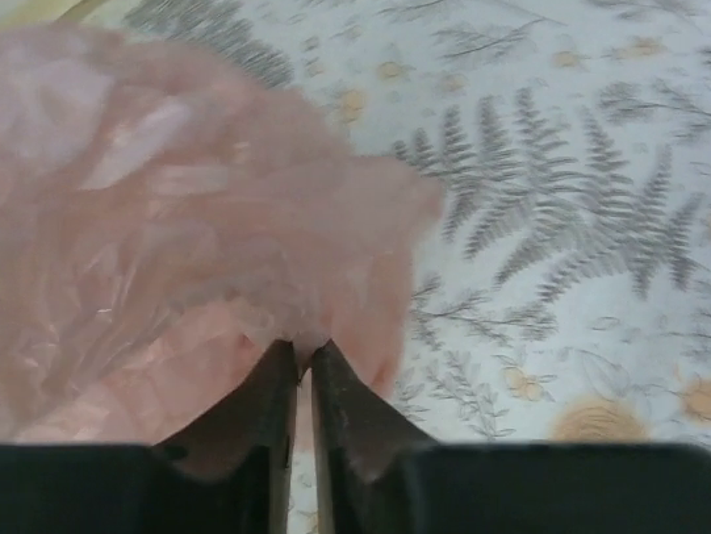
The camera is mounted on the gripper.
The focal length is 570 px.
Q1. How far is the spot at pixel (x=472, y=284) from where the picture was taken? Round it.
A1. 26 centimetres

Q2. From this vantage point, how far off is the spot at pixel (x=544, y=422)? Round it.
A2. 25 centimetres

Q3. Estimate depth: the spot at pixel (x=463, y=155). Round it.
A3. 28 centimetres

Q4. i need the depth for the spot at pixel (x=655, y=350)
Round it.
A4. 27 centimetres

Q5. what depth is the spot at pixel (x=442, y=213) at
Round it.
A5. 27 centimetres

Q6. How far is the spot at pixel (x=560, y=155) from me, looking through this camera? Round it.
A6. 28 centimetres

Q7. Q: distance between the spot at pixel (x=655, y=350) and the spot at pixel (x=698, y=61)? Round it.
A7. 15 centimetres

